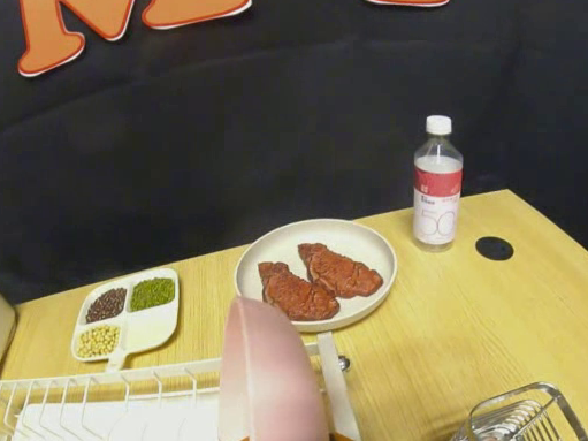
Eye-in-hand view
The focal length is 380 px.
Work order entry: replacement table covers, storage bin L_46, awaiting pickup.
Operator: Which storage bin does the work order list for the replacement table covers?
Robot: L_46
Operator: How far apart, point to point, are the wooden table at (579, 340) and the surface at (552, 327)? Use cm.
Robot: 3.7
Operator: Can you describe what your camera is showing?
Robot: A light wooden table against a black cloth backdrop holds a plate with two pieces of meat, a divided dish of beans, a clear bottle with a white cap, a white wire rack and part of a metal wire basket.
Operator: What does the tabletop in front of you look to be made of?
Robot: Light-coloured wood
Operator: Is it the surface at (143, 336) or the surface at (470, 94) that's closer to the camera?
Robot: surface at (143, 336)
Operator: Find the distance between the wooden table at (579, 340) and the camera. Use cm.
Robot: 30.3
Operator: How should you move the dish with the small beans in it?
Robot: Keep it level so nothing spills
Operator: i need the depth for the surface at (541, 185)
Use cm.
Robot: 65.6
